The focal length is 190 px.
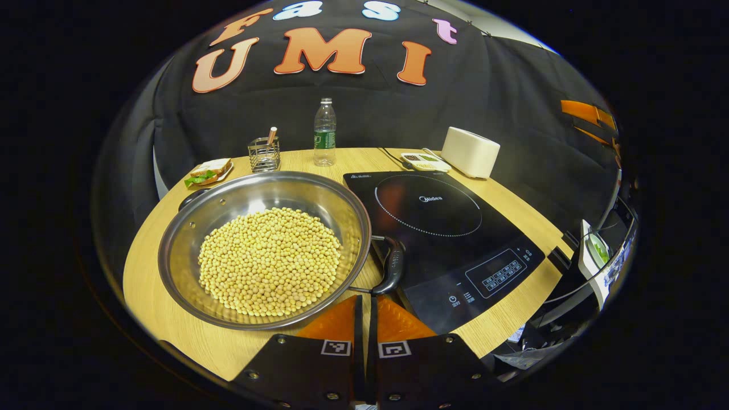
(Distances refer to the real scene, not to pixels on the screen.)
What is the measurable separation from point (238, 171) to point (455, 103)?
0.97 m

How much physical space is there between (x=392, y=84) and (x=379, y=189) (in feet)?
2.04

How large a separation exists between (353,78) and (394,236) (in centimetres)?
71.8

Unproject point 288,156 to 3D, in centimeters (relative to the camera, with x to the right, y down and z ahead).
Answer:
(-26.8, -21.3, 58.5)

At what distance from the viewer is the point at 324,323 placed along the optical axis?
9.0cm

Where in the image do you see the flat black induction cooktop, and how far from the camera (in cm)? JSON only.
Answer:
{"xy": [450, 239], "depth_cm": 22.8}

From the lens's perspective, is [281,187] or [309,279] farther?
[281,187]

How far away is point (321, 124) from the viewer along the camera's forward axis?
1.454 feet

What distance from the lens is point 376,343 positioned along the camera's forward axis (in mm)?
71

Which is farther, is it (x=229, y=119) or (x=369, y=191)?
(x=229, y=119)

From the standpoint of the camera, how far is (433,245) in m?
0.22

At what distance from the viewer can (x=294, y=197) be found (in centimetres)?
29.3

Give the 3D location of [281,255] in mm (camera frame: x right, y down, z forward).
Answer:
(-108, 69, 216)

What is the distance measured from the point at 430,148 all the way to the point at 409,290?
0.86 m

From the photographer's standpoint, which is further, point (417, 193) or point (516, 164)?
point (516, 164)

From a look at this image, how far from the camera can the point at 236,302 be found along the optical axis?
0.14m

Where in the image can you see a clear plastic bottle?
[324, 132]

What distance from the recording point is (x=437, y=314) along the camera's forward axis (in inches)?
5.44

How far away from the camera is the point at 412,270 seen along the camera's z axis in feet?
0.60
